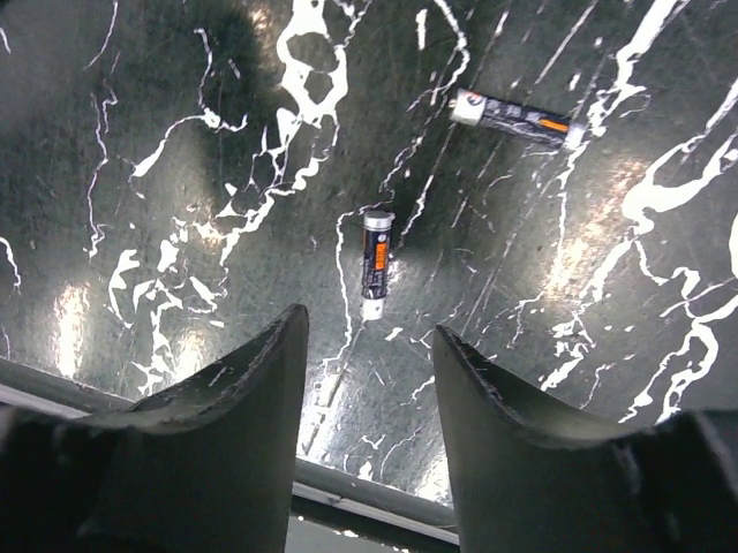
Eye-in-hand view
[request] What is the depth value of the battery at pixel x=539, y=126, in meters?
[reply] around 0.143 m
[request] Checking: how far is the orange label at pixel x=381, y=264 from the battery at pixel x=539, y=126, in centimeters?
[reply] around 7.1 cm
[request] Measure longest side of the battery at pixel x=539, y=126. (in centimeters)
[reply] around 4.4 cm
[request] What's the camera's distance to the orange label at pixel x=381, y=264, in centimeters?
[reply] around 16.9 cm
